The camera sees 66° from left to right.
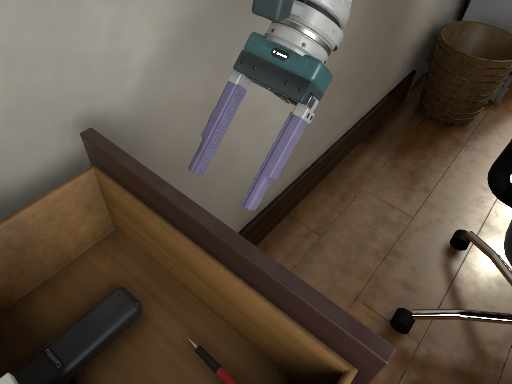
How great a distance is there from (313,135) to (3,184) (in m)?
0.839

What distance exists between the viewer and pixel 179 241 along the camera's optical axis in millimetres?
396

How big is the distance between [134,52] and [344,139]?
963 mm

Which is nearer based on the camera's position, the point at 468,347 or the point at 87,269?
the point at 87,269

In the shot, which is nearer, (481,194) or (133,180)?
(133,180)

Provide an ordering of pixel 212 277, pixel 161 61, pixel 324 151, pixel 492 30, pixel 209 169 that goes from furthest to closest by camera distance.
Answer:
pixel 492 30 > pixel 324 151 > pixel 209 169 > pixel 161 61 > pixel 212 277

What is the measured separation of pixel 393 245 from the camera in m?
1.215

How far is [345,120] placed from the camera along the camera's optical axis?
129.2 centimetres

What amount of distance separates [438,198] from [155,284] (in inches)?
45.72

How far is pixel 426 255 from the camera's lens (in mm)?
1196

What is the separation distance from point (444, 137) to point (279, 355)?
4.753ft

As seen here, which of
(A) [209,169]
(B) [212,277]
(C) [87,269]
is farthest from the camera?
(A) [209,169]

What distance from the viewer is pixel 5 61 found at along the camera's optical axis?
37.4 cm

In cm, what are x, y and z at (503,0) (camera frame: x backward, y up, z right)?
(-150.2, 73.7, 95.2)

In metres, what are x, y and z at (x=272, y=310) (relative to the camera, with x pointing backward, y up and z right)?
(-0.346, -0.105, 0.015)

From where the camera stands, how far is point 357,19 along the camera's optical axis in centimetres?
95.7

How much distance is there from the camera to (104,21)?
1.420 feet

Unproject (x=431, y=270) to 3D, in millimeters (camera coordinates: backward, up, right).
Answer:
(-1162, -234, 522)

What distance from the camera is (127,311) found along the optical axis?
42.7 centimetres

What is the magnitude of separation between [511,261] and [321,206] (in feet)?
2.260

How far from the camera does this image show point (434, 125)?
64.14 inches

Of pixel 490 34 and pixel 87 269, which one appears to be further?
pixel 490 34

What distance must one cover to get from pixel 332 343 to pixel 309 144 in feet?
2.841
